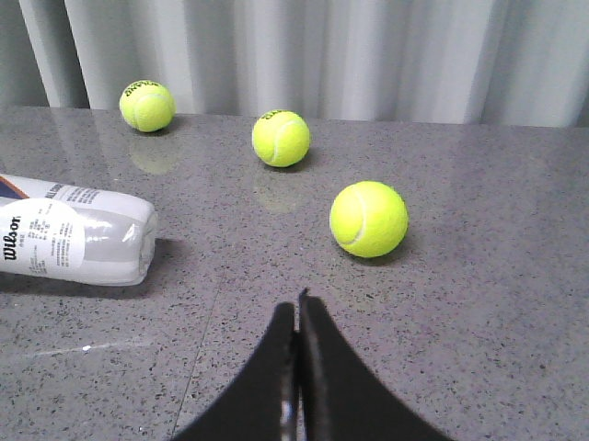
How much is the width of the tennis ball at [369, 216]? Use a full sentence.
The breadth of the tennis ball at [369, 216] is about 6.4 centimeters.
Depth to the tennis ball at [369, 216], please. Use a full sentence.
Measured from the camera, the tennis ball at [369, 216] is 36.7 centimeters away.
